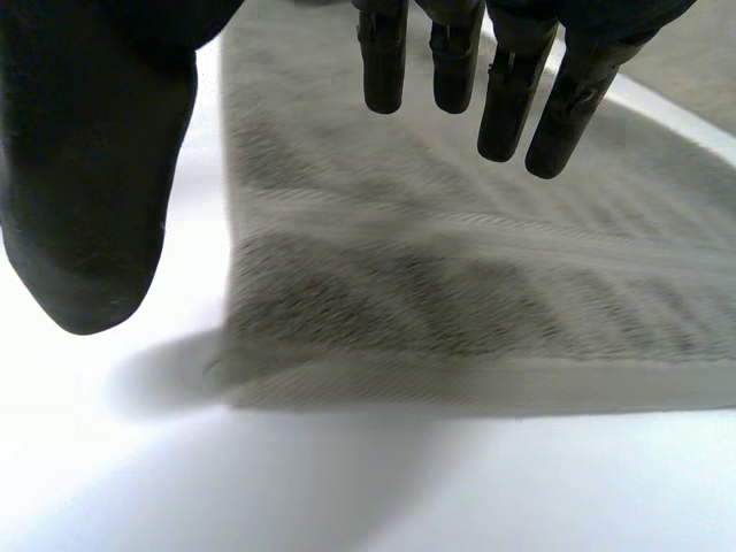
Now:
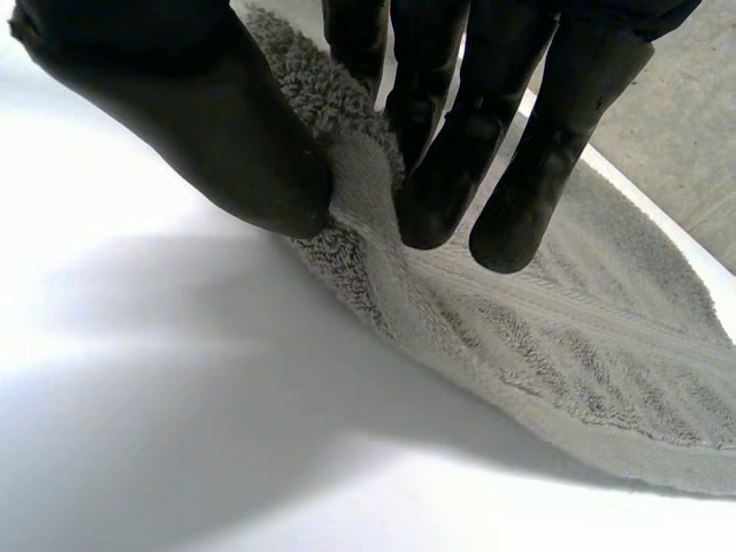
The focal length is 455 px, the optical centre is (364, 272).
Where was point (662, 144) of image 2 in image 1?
[711, 62]
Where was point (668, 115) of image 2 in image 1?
[713, 31]
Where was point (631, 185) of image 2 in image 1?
[684, 112]
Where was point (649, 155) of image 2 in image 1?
[698, 77]
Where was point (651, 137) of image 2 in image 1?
[697, 58]
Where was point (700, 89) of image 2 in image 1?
out of view
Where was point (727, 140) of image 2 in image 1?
out of view
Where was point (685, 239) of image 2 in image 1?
out of view
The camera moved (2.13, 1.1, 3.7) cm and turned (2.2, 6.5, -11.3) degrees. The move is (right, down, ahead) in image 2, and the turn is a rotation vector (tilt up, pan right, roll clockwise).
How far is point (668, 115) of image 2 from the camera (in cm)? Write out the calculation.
Match in image 1: (713, 31)
Lens distortion: small
Without the rotation = (713, 31) rotated by (-2.2, -6.5, 11.3) degrees = (667, 131)
Parallax in y = 131 − 115 = 16 px
Pixels from centre = 131 − 272 = -141 px
Depth = (focal length × move down − pixels from centre × move ahead) ÷ parallax = (455 × 1.1 − (-141) × 3.7) ÷ 16 = (500.5 − (-521.7)) ÷ 16 = 1022.2 ÷ 16 = 63.9 cm
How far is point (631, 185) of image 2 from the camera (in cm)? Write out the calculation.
Match in image 1: (684, 112)
Lens distortion: small
Without the rotation = (684, 112) rotated by (-2.2, -6.5, 11.3) degrees = (631, 197)
Parallax in y = 197 − 185 = 12 px
Pixels from centre = 197 − 272 = -75 px
Depth = (focal length × move down − pixels from centre × move ahead) ÷ parallax = (455 × 1.1 − (-75) × 3.7) ÷ 12 = (500.5 − (-277.5)) ÷ 12 = 778 ÷ 12 = 64.8 cm
